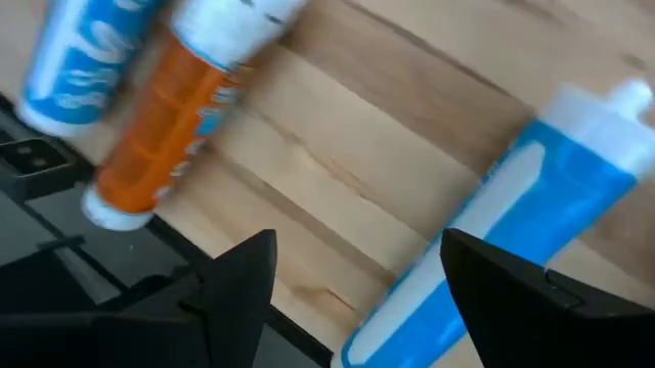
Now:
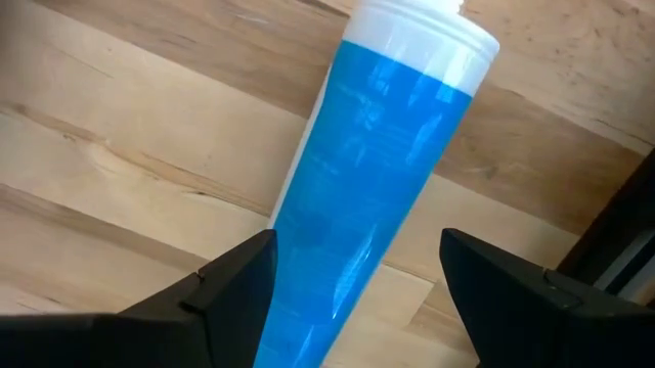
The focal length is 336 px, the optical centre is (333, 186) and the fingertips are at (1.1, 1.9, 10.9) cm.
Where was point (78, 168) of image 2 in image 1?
[285, 160]
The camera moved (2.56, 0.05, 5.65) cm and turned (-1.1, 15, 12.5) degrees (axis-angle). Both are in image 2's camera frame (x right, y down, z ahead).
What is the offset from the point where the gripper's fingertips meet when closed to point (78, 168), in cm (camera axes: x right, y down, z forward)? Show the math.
In image 1: (285, 160)
Lens distortion: small
Corrected for the turn = (285, 160) rotated by (1.1, -15, -12.5) degrees = (184, 173)
Parallax in x = 184 - 78 = 106 px
Pixels from centre = 184 - 333 = -149 px
Depth = (focal length · move right - pixels from centre · move ahead) / parallax = (336 · 2.56 - (-149) · 5.65) / 106 = (860.16 - (-841.85)) / 106 = 1702.01 / 106 = 16.1 cm
Right of the camera ≈ -12.5 cm
Down from the camera ≈ -0.9 cm
Offset = (right, down, depth) - fingertips = (-12.5, -0.9, 16.1) - (1.1, 1.9, 10.9) = (-13.6, -2.8, 5.2) cm
Between the fingers? no
